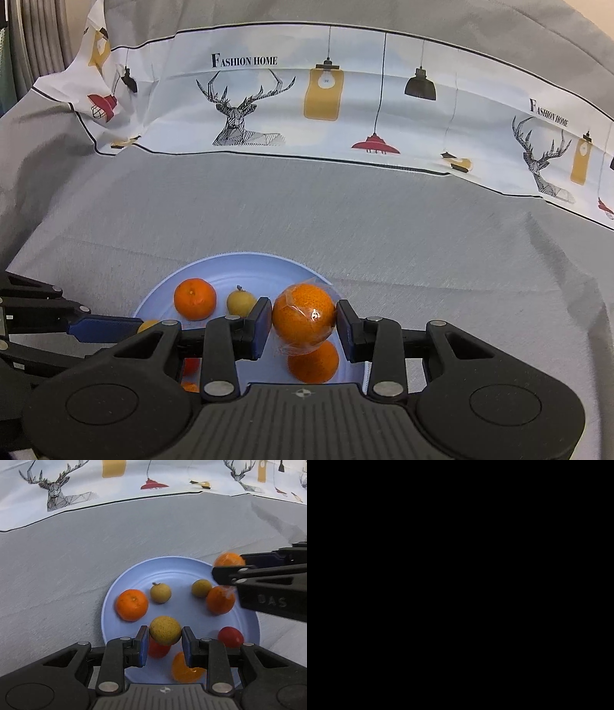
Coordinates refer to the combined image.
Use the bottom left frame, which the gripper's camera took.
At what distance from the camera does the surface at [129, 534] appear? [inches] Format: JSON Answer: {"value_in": 13.3}
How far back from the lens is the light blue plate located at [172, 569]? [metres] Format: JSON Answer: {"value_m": 0.282}
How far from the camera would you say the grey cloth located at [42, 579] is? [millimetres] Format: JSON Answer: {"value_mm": 257}
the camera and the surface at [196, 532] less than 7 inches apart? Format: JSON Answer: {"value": false}
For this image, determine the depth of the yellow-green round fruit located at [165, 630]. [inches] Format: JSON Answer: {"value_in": 5.6}
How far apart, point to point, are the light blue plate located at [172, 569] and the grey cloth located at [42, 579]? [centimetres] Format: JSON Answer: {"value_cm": 19.7}
